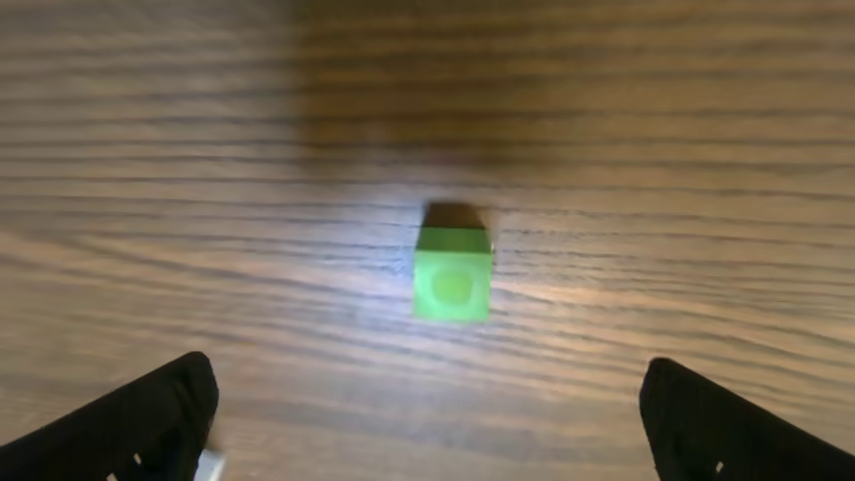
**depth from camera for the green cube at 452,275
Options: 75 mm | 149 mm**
149 mm

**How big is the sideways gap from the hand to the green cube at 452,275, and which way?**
8 mm right

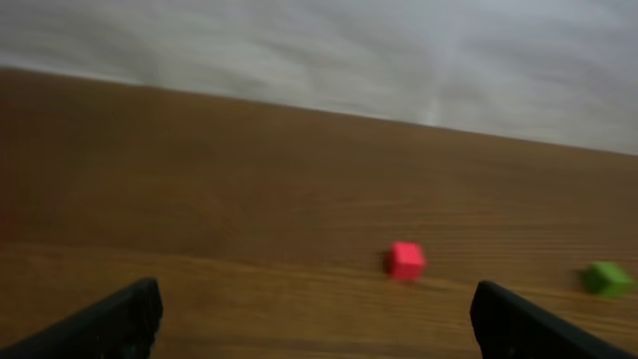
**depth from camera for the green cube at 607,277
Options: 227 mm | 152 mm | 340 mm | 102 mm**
340 mm

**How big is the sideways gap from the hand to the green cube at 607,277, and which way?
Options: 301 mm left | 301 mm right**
301 mm right

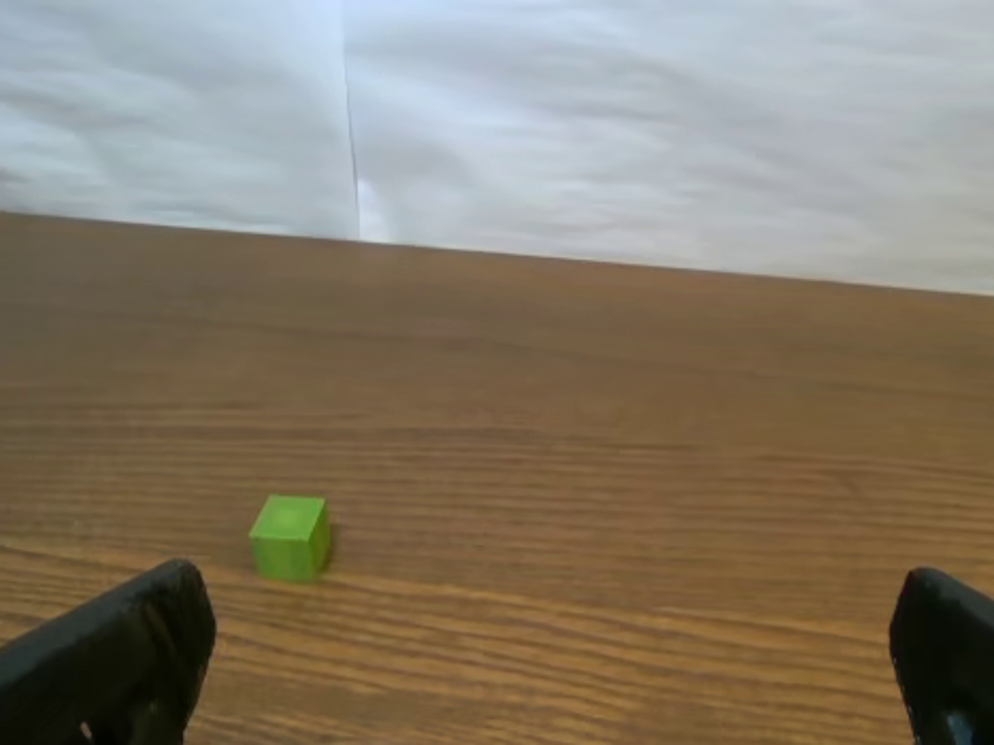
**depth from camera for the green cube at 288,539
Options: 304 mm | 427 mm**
304 mm

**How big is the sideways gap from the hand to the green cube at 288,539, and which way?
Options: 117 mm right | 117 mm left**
117 mm left

